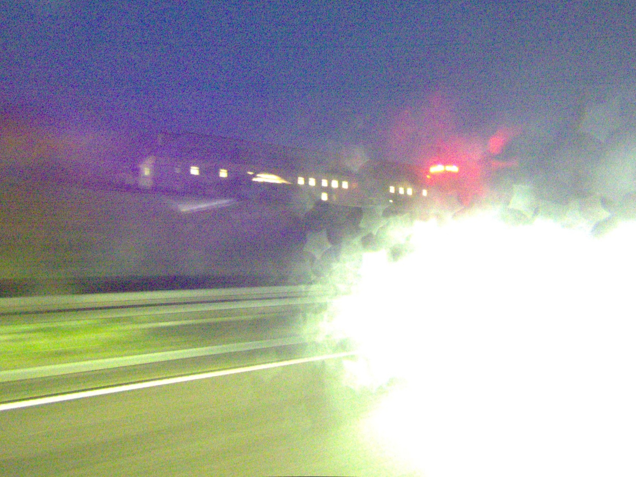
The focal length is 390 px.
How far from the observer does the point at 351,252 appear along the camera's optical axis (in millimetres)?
8181

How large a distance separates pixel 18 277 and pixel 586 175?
15.1 m

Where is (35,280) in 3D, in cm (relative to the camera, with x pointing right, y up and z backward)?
(-391, -56, -535)

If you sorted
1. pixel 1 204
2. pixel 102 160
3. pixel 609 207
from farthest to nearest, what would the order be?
pixel 609 207 > pixel 102 160 > pixel 1 204

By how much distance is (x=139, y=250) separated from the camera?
6026 millimetres

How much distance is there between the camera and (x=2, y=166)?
529cm

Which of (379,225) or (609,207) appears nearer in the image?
(379,225)

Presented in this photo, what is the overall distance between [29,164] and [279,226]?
153 inches

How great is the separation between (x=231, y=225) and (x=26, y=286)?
3.01 m

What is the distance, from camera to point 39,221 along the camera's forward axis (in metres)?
5.35

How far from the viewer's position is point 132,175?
5989 millimetres

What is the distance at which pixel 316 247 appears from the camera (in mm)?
7687

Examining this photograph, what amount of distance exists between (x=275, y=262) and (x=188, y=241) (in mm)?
1640

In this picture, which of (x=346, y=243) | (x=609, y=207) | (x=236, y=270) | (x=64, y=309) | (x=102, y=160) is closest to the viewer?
(x=64, y=309)

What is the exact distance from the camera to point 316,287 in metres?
6.46

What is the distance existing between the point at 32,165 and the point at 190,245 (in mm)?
2403

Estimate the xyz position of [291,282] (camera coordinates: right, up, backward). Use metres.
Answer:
(-0.42, -0.68, -6.21)

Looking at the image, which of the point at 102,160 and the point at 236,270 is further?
the point at 236,270

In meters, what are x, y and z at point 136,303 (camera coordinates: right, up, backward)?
(-2.37, -0.82, -5.07)

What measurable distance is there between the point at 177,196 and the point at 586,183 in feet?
42.0

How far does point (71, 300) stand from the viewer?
15.3ft

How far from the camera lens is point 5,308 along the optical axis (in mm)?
4389
